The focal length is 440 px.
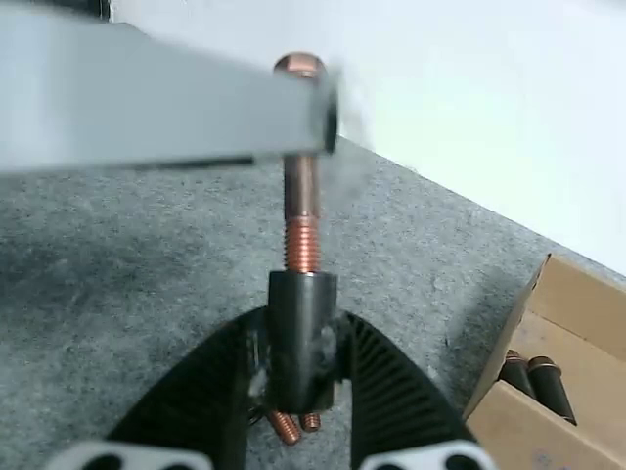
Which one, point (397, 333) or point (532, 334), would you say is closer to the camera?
point (397, 333)

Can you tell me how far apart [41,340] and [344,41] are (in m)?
0.400

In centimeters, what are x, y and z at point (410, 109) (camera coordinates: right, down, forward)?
(9.0, -13.3, 46.5)

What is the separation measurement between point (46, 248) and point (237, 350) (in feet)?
0.767

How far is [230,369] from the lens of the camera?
9.6 centimetres

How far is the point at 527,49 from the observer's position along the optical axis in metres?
0.389

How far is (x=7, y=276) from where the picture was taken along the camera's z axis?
0.826 ft

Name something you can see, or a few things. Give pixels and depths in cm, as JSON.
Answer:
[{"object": "black sleeve", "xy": [300, 313], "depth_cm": 10.8}, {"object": "copper bolt", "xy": [300, 196], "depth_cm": 11.1}]

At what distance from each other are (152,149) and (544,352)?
0.306m

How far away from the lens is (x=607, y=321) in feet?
1.007

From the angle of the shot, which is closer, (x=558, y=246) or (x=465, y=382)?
(x=465, y=382)

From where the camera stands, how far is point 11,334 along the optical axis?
22.3 centimetres

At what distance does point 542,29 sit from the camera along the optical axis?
14.88 inches

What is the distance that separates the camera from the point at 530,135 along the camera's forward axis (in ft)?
1.354

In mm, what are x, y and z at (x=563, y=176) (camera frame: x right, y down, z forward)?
(221, -54, 411)

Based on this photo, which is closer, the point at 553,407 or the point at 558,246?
the point at 553,407

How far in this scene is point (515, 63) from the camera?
1.305 ft

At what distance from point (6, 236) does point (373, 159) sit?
345 millimetres
